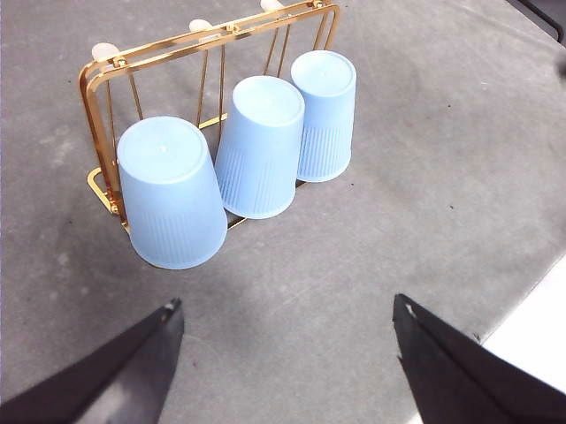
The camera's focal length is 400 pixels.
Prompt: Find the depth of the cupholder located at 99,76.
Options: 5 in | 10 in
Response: 10 in

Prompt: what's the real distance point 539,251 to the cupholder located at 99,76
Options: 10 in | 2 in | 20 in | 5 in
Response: 20 in

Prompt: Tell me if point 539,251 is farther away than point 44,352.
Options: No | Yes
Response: Yes

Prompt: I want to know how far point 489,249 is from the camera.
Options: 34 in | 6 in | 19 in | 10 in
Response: 19 in

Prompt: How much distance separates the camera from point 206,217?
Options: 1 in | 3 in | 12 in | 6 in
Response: 12 in

